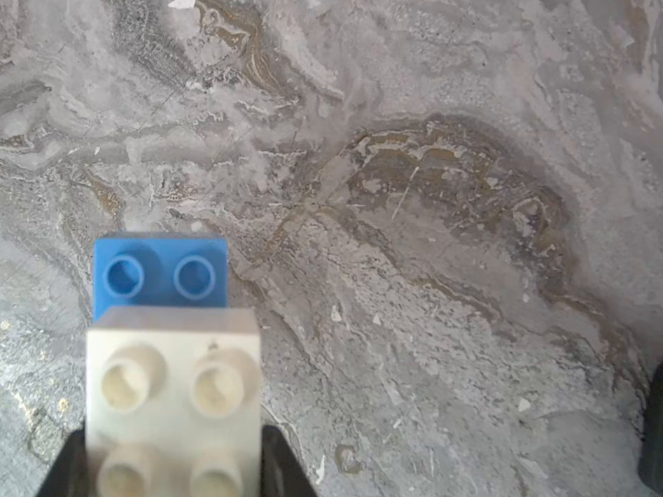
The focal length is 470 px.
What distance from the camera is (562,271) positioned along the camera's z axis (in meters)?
0.274

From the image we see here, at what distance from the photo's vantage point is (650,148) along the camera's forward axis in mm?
281

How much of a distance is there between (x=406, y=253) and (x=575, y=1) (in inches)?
5.53

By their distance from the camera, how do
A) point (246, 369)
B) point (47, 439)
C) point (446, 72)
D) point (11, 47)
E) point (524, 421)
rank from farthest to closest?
1. point (524, 421)
2. point (446, 72)
3. point (47, 439)
4. point (11, 47)
5. point (246, 369)

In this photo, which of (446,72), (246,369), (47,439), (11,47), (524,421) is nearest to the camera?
(246,369)

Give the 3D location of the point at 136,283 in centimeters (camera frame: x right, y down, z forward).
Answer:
(-4.4, 0.8, 10.1)

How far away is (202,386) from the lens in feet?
0.277

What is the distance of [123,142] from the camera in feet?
0.676

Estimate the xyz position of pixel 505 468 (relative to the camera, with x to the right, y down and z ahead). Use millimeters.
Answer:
(75, 95, 273)

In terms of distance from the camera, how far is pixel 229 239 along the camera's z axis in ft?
0.739

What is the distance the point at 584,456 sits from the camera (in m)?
0.283

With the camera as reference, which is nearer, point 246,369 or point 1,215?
point 246,369

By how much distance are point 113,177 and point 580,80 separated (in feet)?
0.755

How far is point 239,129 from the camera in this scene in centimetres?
22.2

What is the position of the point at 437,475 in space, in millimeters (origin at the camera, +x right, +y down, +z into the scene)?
(44, 99, 264)

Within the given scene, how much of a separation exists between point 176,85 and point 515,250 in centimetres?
17.9

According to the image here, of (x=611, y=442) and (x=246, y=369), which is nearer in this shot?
(x=246, y=369)

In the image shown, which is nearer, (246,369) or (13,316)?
(246,369)

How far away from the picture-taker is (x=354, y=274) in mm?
244

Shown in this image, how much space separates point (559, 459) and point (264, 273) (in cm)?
16.1

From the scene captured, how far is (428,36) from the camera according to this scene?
0.806 ft

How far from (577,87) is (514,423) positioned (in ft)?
0.503

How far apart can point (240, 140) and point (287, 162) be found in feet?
0.082
